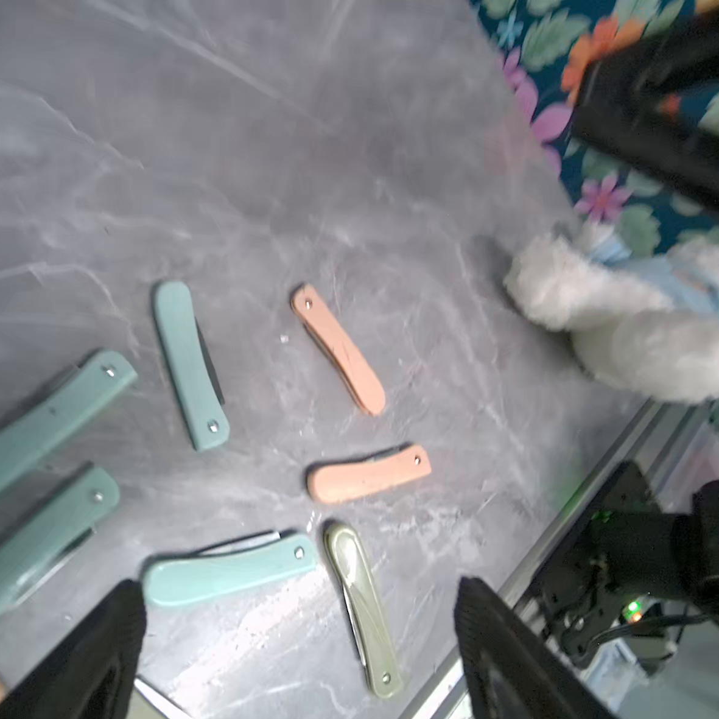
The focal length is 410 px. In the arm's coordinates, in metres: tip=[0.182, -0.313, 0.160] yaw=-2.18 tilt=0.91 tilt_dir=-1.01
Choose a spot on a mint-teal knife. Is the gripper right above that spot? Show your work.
Mint-teal knife: pixel (226, 573)
Where the gripper would land: (186, 557)
Offset right in the image ≈ 0.022 m
Offset up in the image ≈ -0.008 m
Image right, in the arm's axes = (cos(yaw), sin(yaw)) = (cos(-2.18), sin(-2.18)) = (-0.572, -0.820)
Image up, in the arm's axes = (-sin(yaw), cos(yaw)) = (0.820, -0.572)
Move = offset right * image right + offset up * image up = 0.022 * (-0.572, -0.820) + (-0.008) * (0.820, -0.572) = (-0.019, -0.013) m
Target = tip + move = (0.182, -0.313) + (-0.019, -0.013) = (0.163, -0.326) m
Distance to move = sqrt((-0.019)^2 + (-0.013)^2) = 0.023 m
Lined up (within 0.02 m)? 0.023 >= 0.02, so no
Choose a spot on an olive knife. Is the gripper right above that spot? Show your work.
Olive knife: pixel (360, 607)
Where the gripper would land: (186, 557)
Offset right in the image ≈ 0.106 m
Offset up in the image ≈ -0.030 m
Image right, in the arm's axes = (cos(yaw), sin(yaw)) = (cos(-2.18), sin(-2.18)) = (-0.572, -0.820)
Image up, in the arm's axes = (-sin(yaw), cos(yaw)) = (0.820, -0.572)
Move = offset right * image right + offset up * image up = 0.106 * (-0.572, -0.820) + (-0.030) * (0.820, -0.572) = (-0.085, -0.070) m
Target = tip + move = (0.182, -0.313) + (-0.085, -0.070) = (0.097, -0.383) m
Distance to move = sqrt((-0.085)^2 + (-0.070)^2) = 0.110 m
Lined up (within 0.02 m)? 0.110 >= 0.02, so no
